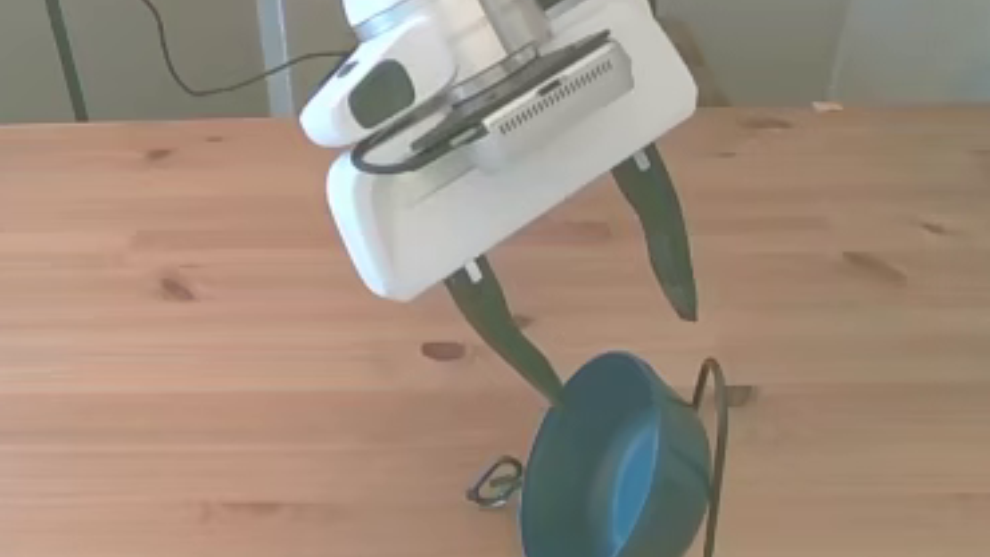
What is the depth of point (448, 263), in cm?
50.8
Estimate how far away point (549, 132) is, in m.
0.520
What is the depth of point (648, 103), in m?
0.535
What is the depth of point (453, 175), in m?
0.506
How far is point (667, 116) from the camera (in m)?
0.540
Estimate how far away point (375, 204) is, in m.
0.492
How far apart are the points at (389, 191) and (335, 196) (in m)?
0.026
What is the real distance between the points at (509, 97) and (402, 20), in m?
0.070
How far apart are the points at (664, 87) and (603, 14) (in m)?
0.050
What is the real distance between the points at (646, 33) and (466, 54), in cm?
11.0
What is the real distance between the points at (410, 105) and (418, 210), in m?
0.052
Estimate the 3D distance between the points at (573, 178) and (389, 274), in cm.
10.7
